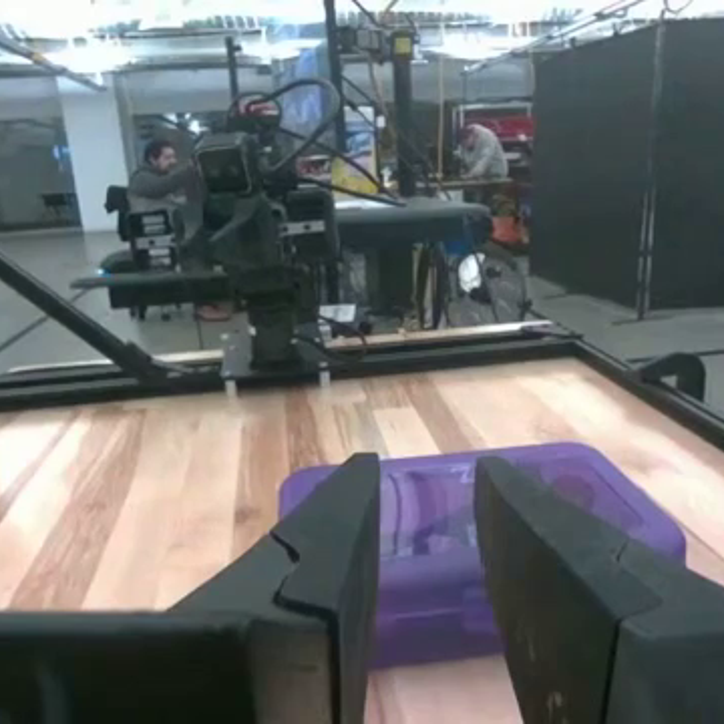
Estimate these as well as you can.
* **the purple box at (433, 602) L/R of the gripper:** right
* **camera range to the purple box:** 33.1 centimeters
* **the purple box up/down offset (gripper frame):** down: 17.3 centimeters
